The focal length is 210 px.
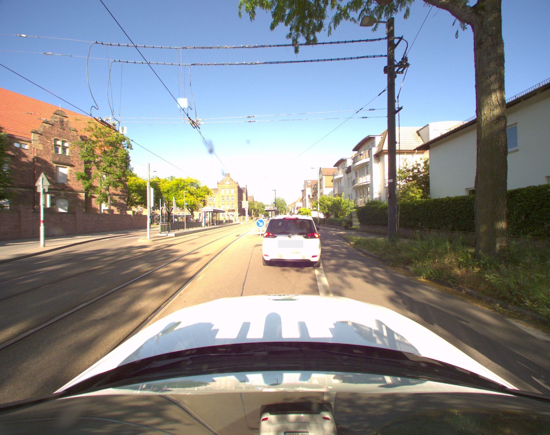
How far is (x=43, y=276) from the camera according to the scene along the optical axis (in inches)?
235

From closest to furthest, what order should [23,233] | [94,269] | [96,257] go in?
1. [94,269]
2. [96,257]
3. [23,233]

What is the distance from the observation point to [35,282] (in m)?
5.32

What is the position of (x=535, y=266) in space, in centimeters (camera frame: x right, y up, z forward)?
(464, -89, 372)

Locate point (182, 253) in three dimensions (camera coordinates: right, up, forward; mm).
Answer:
(-4300, -1635, 9192)

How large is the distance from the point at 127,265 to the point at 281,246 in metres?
5.49

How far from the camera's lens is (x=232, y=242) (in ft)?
43.8

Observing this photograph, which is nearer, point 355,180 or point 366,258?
point 366,258

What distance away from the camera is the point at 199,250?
10.0 meters

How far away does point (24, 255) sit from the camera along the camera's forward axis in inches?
354

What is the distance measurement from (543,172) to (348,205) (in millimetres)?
19620

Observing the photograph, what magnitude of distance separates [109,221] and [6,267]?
21.0m

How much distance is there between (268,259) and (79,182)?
41144mm

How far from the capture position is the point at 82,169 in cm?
3263

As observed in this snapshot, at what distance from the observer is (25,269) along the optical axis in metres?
6.68

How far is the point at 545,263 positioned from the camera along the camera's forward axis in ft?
11.6

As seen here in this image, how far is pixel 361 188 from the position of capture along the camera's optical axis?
92.0ft

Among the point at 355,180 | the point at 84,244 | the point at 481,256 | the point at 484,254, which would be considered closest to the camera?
the point at 484,254

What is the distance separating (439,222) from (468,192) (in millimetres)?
10249

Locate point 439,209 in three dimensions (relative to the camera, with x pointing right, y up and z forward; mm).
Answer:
(7697, 343, 9867)

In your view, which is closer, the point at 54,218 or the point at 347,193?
the point at 54,218

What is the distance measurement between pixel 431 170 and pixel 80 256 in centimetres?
2311

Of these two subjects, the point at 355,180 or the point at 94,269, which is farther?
the point at 355,180
